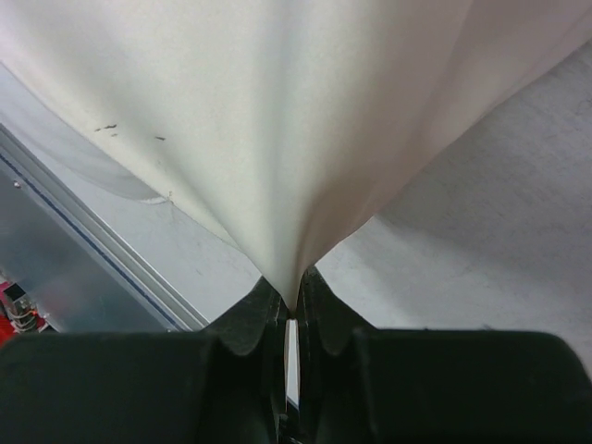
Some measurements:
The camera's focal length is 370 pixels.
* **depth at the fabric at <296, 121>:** 11.4 centimetres.
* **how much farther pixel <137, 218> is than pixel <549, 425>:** 27.6 centimetres.
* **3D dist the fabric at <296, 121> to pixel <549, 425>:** 9.9 centimetres.
